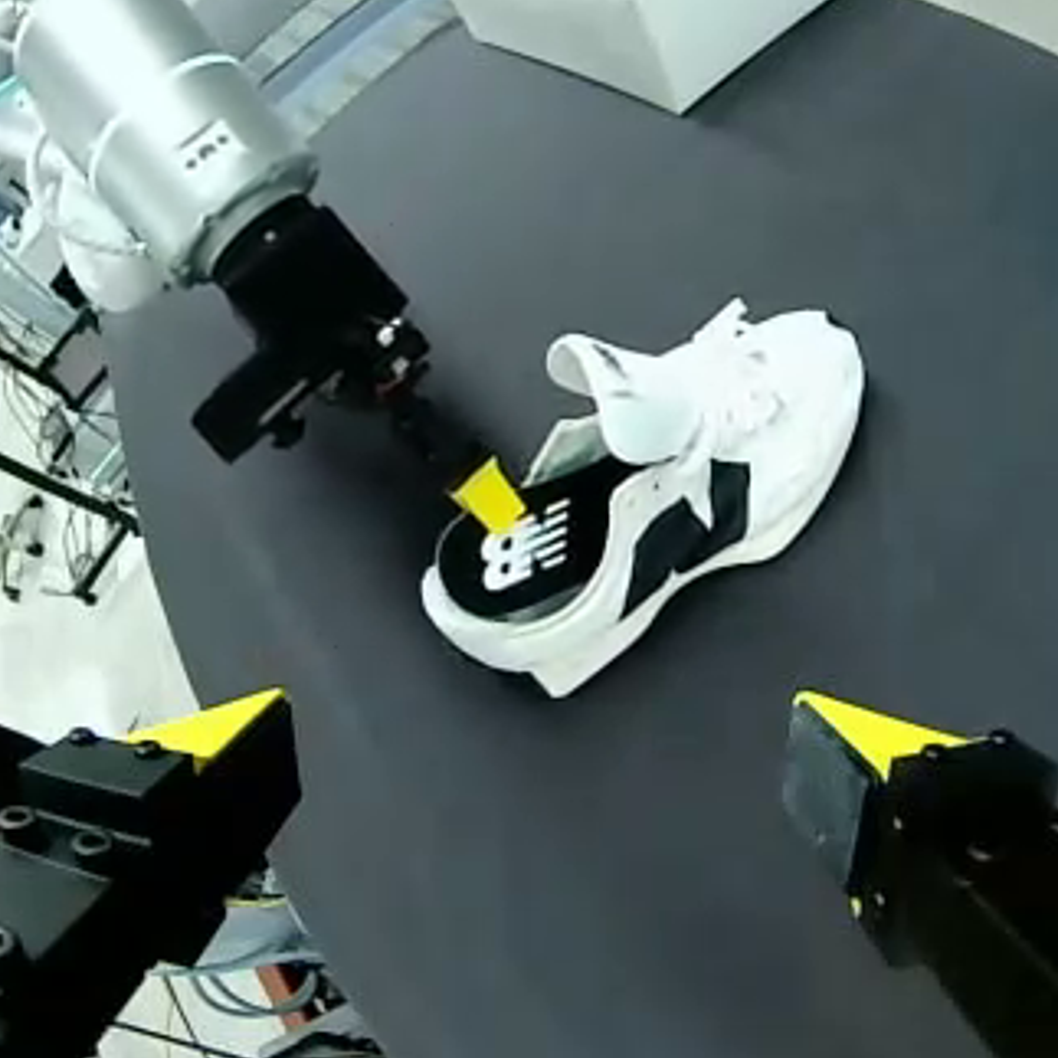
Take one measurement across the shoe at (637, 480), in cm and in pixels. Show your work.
Actual size ≈ 14.4 cm
Edge pixels: (554, 433), (771, 556)
Size in pixels = sqrt((771 - 554)^2 + (556 - 433)^2) = 249 px
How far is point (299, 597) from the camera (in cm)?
52.2
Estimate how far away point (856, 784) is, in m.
0.085
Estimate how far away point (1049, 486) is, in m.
0.333
